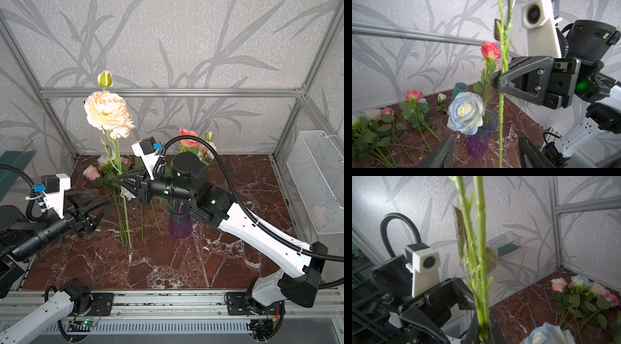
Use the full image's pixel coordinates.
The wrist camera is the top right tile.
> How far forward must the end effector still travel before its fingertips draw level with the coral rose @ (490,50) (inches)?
about 10.9 in
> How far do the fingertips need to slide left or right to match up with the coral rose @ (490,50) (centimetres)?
right 2.0 cm
